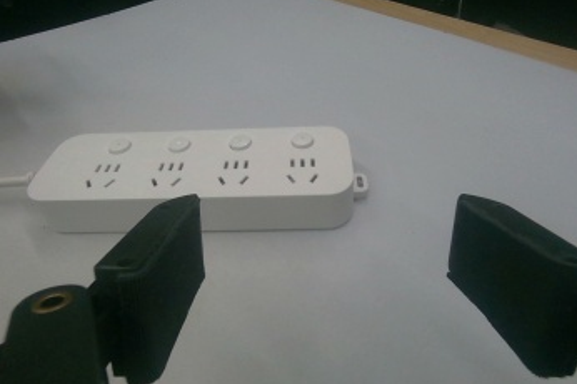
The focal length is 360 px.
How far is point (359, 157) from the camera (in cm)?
28.1
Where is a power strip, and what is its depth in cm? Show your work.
Position in the image: (272, 181)
Edge pixels: (30, 185), (363, 176)
Size in pixels = √((363 - 30)² + (185 - 176)²) = 333 px
True size ≈ 21.8 cm
Depth = focal length · true size / size in pixels = 360 · 21.8 / 333 = 23.6 cm
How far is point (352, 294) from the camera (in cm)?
20.0
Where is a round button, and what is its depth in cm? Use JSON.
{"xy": [120, 146], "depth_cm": 25.0}
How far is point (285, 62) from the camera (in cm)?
40.1
